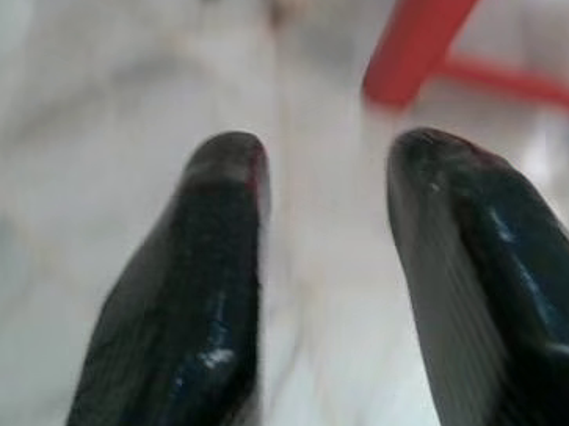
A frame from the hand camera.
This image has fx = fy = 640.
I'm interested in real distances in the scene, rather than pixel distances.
The Euclidean distance from the spot at pixel (x=112, y=138) to the spot at pixel (x=505, y=50) measures 21.4 inches.
Between the spot at pixel (x=141, y=262) and the spot at pixel (x=112, y=138), the object deeper in the scene is the spot at pixel (x=112, y=138).
A string stretched from the spot at pixel (x=416, y=115) to the spot at pixel (x=24, y=55) would measure 21.4 inches.
Weighing the spot at pixel (x=416, y=115) against the spot at pixel (x=480, y=226) for camera distance, the nearer is the spot at pixel (x=480, y=226).
From the lens, the spot at pixel (x=24, y=55) is about 33.5 inches away.
The camera is separated from the spot at pixel (x=505, y=50) by 34.3 inches.
